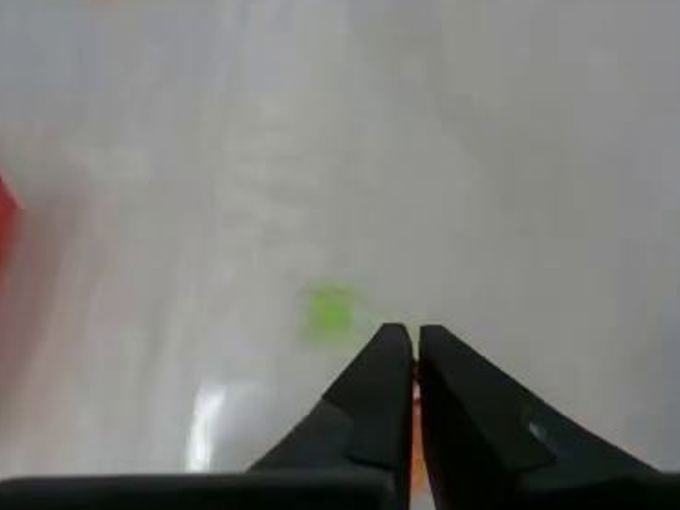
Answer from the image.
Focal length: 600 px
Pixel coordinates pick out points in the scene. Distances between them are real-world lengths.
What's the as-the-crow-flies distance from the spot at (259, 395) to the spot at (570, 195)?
~153 mm
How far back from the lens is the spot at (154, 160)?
~252 mm
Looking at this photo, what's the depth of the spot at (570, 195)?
~250 mm
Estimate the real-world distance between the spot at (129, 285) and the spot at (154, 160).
~54 mm
